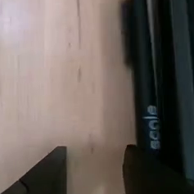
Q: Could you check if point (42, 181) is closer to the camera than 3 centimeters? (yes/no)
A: No
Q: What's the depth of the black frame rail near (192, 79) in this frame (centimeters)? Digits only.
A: 10.1
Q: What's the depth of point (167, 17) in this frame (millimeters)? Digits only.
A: 110
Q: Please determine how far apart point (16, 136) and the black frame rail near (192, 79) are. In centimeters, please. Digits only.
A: 7.3
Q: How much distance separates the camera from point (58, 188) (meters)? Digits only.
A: 0.074
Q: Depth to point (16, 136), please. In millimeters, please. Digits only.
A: 108
